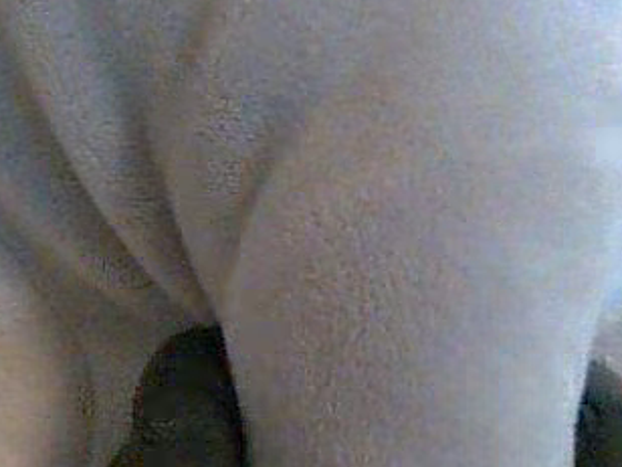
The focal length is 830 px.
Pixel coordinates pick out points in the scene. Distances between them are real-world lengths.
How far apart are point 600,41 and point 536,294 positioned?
2.8 cm

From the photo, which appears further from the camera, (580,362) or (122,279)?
(122,279)

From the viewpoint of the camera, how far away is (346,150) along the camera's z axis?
0.241 ft

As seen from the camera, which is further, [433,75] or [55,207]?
[55,207]

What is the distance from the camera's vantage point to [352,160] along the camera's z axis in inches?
2.86

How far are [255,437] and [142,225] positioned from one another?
31mm

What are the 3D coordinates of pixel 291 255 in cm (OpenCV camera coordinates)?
(-0.2, 0.2, 7.1)

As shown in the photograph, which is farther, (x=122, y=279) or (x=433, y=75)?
(x=122, y=279)

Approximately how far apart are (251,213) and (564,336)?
31 millimetres

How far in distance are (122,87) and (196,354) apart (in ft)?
0.10

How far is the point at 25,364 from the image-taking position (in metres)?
0.10

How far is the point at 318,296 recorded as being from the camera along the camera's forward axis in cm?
6.8

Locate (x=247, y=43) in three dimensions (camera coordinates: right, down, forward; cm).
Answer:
(-0.6, -1.8, 8.0)

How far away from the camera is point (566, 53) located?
77 mm

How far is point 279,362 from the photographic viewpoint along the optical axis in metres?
0.07

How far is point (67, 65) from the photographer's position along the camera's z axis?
0.283 ft

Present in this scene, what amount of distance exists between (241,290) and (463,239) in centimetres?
2.1

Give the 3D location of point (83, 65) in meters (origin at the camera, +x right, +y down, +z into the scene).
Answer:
(-0.023, -0.017, 0.086)

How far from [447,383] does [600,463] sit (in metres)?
0.01

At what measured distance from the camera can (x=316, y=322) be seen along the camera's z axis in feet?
0.22

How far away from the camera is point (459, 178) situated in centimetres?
7.0
